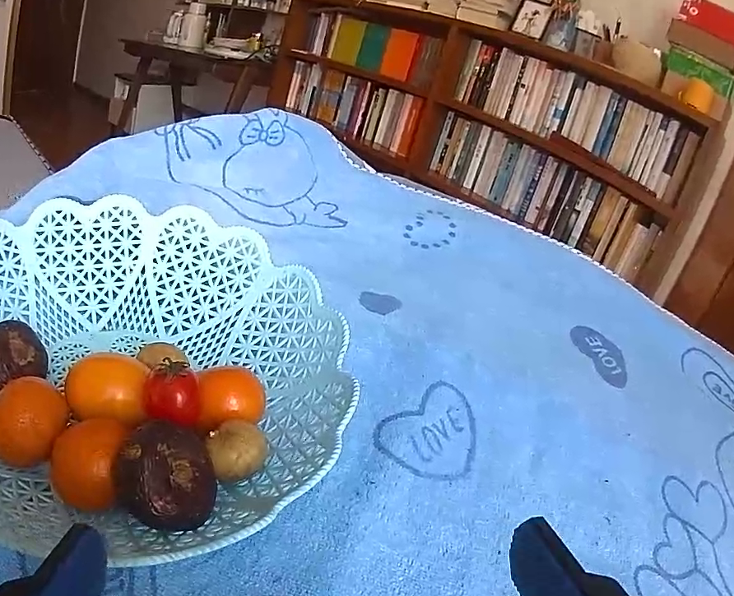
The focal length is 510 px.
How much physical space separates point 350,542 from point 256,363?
0.108 m

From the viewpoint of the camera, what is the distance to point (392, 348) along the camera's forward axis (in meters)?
0.337

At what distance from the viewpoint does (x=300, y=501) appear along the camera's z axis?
8.45 inches

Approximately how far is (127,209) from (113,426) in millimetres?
148

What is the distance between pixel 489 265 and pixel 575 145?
1.021 m

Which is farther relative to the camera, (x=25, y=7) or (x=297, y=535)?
(x=25, y=7)

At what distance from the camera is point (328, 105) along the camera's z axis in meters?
1.928

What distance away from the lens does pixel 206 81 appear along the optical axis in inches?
112.05

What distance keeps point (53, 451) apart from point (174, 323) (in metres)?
0.122

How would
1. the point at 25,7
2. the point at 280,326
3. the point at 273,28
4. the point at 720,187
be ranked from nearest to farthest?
the point at 280,326 → the point at 720,187 → the point at 273,28 → the point at 25,7

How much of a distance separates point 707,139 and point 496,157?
65.9 centimetres

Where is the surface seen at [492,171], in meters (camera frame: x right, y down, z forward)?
(0.391, -0.399, 1.513)

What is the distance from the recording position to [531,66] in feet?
4.446

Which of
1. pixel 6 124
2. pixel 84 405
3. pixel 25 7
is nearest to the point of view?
pixel 84 405

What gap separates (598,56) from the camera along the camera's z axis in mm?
1197

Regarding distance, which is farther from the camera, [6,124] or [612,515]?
[6,124]

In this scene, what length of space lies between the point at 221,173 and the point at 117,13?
464.8 centimetres

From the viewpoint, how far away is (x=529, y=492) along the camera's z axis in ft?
0.869

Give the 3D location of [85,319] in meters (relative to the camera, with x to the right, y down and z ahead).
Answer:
(-0.158, 0.008, 0.256)

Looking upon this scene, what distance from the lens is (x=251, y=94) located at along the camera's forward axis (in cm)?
213.2

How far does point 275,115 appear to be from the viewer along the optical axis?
17.99 inches

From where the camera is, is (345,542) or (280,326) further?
(280,326)

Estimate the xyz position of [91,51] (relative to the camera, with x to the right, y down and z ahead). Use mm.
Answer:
(-2637, -2638, 4159)
